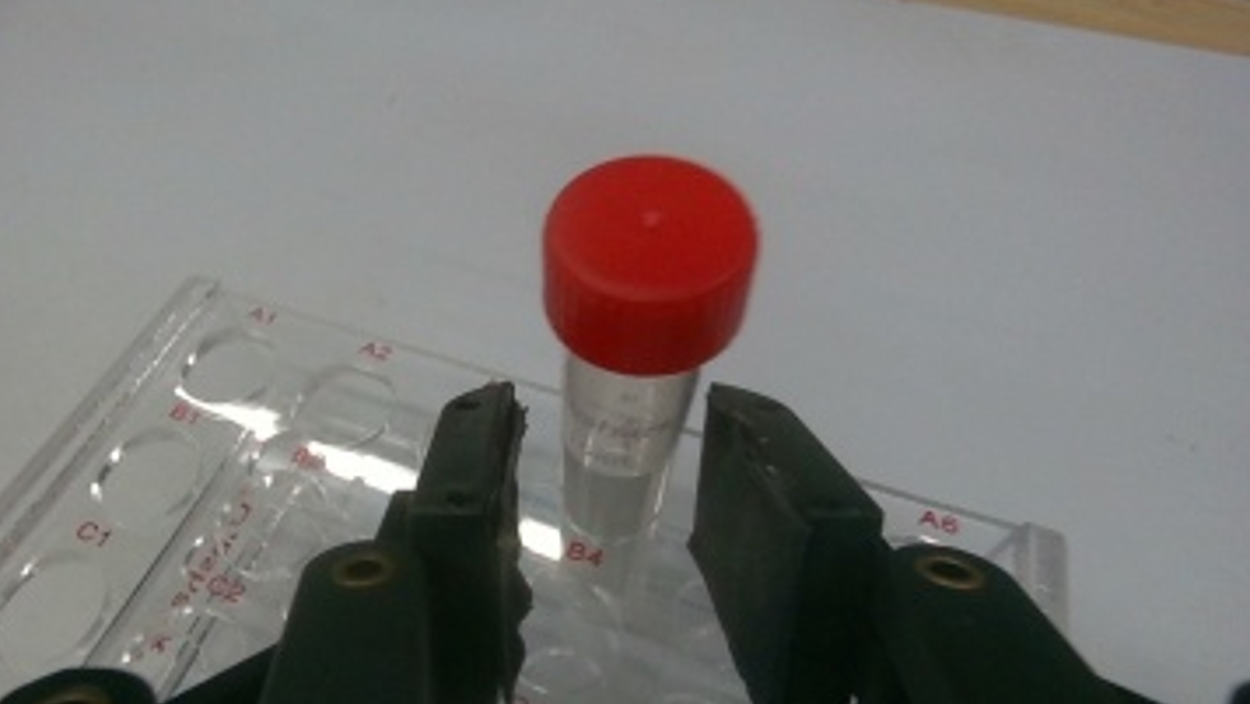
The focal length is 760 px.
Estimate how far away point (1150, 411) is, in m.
0.208
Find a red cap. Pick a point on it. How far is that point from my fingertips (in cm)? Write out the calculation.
Where the fingertips would meet: at (594, 453), depth ≈ 11.2 cm
Red cap: at (653, 232), depth ≈ 7.1 cm
Forward = object depth - fingertip depth = 7.1 - 11.2 = -4.1 cm
Right of the fingertips ≈ 0.2 cm
Down from the fingertips ≈ -2.3 cm
Distance = √(forward² + right² + down²) = √((-4.1)² + 0.2² + (-2.3)²) = 4.7 cm
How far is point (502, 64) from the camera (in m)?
0.309
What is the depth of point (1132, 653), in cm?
17.2
